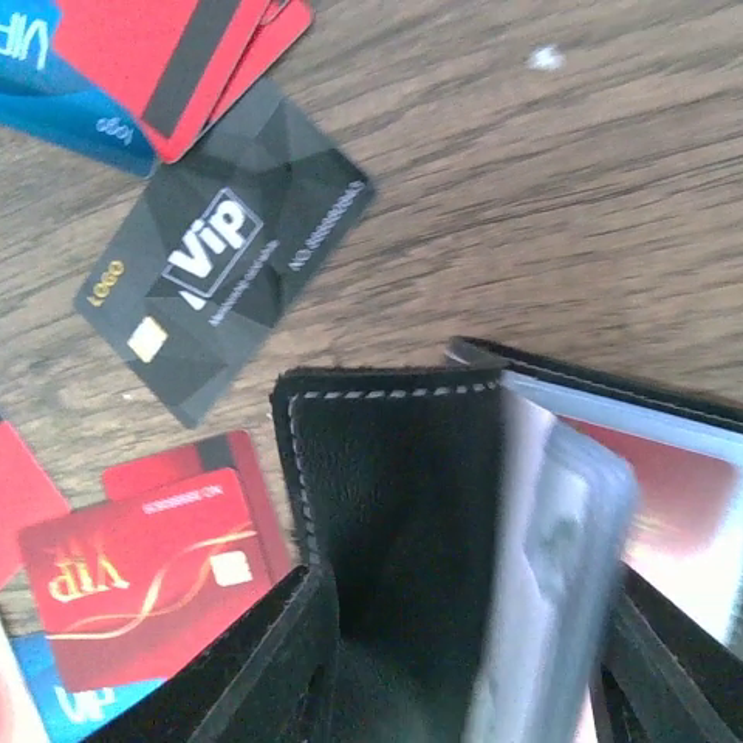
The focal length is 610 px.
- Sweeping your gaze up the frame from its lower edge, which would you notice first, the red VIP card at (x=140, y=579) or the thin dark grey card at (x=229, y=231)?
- the red VIP card
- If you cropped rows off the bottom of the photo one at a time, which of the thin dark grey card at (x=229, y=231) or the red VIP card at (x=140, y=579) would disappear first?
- the red VIP card
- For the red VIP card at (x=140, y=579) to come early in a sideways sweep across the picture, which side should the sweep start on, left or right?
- left
